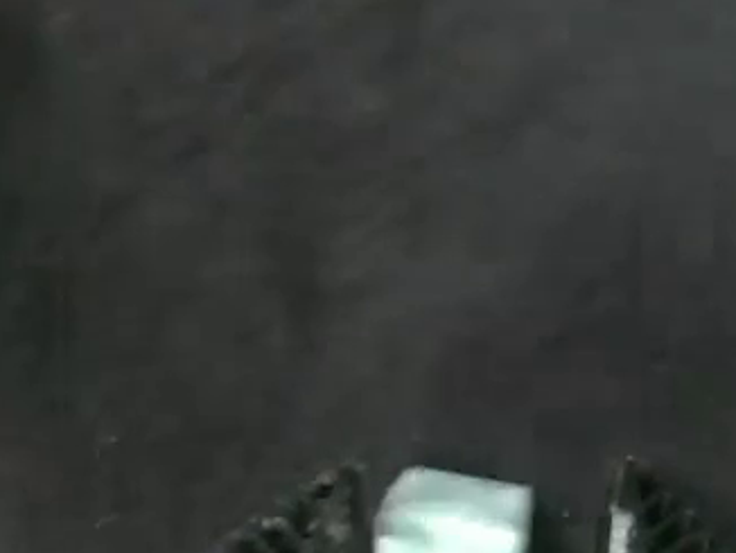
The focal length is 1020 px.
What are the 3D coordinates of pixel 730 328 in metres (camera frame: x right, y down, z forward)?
(0.045, 0.006, 0.124)

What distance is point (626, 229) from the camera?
125 mm

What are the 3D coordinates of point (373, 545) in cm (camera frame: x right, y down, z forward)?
(0.1, 3.5, 13.2)

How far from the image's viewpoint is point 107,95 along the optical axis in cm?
13.8

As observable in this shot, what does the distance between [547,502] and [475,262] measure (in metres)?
0.034

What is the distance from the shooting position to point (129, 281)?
14.2 centimetres

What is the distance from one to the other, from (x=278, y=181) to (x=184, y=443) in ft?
0.130

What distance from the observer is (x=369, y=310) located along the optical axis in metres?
0.134

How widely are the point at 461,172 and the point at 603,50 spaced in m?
0.022

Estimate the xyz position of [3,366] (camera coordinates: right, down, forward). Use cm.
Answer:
(-5.1, 1.3, 14.9)

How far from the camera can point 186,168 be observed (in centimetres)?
13.6

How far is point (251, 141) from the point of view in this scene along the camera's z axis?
133 millimetres

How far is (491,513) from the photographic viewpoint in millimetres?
131

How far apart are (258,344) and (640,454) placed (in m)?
0.053

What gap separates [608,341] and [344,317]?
3.4 centimetres

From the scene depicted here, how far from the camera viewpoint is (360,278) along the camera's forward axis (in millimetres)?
133

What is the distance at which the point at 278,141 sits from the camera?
0.432ft

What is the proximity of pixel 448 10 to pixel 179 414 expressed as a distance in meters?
0.065
